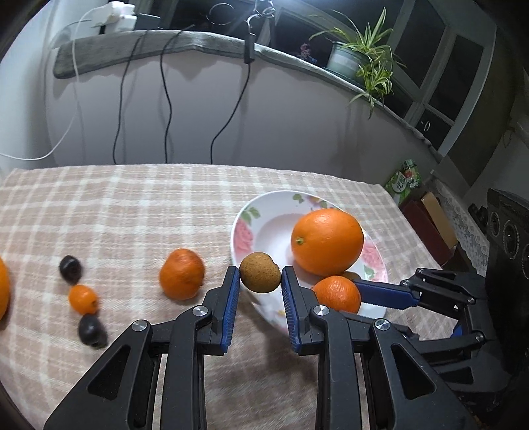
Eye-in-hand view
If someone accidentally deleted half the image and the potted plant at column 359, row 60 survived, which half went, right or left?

Left.

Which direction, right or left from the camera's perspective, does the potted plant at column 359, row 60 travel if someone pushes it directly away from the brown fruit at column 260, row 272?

Right.

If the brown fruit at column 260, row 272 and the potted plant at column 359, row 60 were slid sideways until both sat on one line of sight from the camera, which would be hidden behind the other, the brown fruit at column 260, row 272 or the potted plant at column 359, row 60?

The potted plant.

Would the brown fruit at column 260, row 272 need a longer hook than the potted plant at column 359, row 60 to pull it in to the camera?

No.

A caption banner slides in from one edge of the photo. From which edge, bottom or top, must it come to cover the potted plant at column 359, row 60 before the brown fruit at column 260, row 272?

Top.

